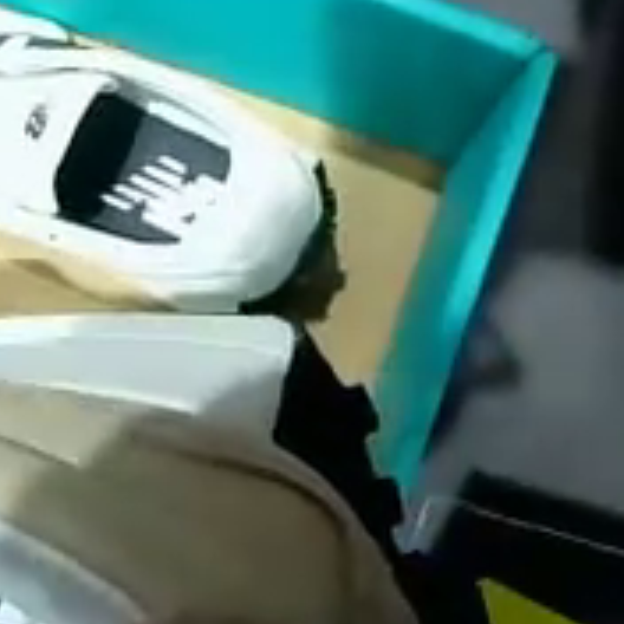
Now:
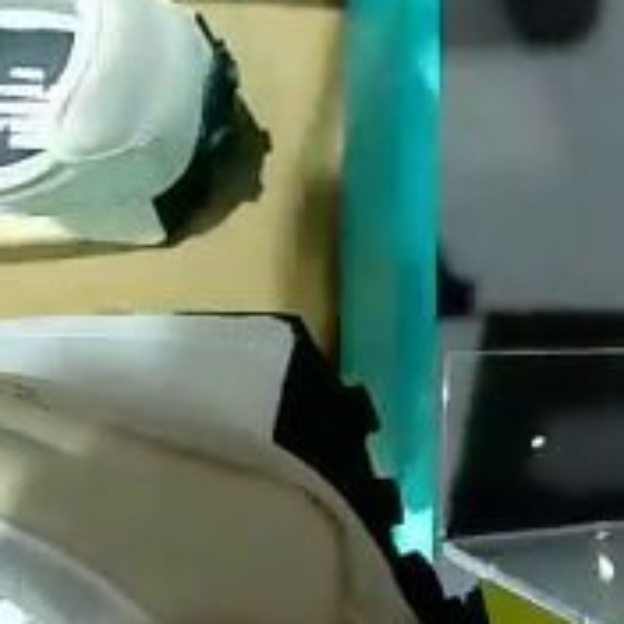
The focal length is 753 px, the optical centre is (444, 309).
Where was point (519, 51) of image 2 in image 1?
[587, 263]
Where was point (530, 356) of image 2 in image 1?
[501, 523]
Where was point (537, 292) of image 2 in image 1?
[523, 473]
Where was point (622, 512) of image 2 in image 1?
out of view
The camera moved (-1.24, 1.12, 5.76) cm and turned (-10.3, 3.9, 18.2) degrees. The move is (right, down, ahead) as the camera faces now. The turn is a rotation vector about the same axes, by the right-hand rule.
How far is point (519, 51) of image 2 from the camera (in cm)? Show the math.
In image 1: (587, 263)
Lens distortion: too large to triangulate
Depth ≈ 31.3 cm
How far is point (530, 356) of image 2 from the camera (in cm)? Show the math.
In image 1: (501, 523)
Lens distortion: too large to triangulate
Depth ≈ 32.9 cm
